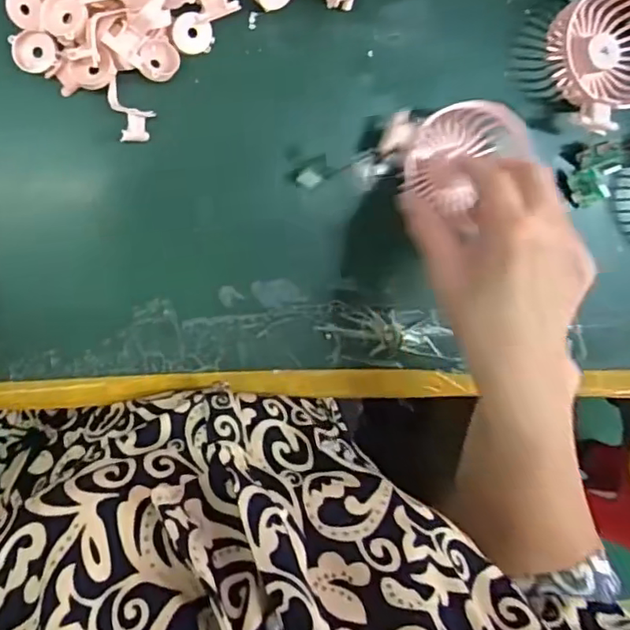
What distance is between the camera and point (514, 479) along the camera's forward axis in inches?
15.99

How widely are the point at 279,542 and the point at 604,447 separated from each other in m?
1.281

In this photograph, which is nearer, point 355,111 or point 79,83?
point 79,83

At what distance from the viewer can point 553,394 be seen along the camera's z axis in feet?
1.275

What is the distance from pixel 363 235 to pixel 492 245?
10.6 centimetres

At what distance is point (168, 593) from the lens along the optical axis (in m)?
0.267

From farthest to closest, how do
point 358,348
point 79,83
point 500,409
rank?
point 358,348
point 500,409
point 79,83

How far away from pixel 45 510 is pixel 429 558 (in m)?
0.185

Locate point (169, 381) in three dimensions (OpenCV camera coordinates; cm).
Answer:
(-10.5, 4.4, 41.8)

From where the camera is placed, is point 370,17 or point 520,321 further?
point 370,17

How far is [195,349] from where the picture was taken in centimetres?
41.8

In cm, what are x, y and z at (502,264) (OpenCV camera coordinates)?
(9.7, -3.3, 34.8)

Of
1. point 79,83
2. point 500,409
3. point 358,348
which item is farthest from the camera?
point 358,348

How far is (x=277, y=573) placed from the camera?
0.269 m

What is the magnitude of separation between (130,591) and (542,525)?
0.835 feet

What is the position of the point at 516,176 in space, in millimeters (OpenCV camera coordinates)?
(118, -89, 378)

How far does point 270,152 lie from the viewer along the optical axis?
15.98 inches

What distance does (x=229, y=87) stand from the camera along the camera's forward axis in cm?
39.1

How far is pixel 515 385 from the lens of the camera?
38.2cm

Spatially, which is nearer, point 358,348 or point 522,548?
point 522,548

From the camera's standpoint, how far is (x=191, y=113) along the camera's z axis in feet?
1.286

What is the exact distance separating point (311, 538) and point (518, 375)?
0.492 ft

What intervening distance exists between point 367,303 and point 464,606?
0.664ft
